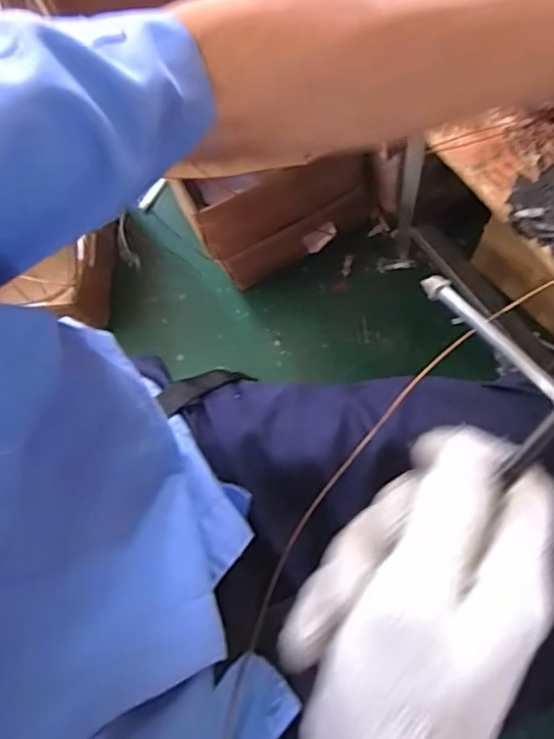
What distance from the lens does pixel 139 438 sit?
0.396 m

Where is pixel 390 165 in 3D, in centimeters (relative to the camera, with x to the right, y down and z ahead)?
(19.4, -35.4, 94.5)

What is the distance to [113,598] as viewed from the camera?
382mm

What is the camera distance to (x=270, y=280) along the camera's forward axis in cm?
123.3

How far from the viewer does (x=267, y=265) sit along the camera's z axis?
3.806ft

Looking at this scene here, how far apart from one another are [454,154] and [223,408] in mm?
289

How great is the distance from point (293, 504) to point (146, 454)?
0.134 meters

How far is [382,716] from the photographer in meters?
0.223

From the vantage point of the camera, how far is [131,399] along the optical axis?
0.385 metres

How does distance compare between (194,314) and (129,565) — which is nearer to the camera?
(129,565)

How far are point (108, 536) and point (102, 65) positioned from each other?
0.268 m

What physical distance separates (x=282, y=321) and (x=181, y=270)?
244 mm

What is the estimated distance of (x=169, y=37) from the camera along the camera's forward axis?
0.244 m

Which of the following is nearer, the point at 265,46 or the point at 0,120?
the point at 0,120

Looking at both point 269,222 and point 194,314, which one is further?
point 194,314

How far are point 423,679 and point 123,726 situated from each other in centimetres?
19.3

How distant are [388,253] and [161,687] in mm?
985

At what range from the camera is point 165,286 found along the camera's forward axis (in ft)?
4.153

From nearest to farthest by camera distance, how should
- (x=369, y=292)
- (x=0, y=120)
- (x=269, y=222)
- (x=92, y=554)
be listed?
1. (x=0, y=120)
2. (x=92, y=554)
3. (x=269, y=222)
4. (x=369, y=292)

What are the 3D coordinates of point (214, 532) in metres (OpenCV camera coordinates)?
(-0.040, 0.106, 0.457)

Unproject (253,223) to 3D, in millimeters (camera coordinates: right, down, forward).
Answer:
(-38, -261, 1001)

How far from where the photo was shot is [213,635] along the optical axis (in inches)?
15.31

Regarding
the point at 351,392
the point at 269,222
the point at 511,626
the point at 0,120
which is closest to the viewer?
the point at 0,120
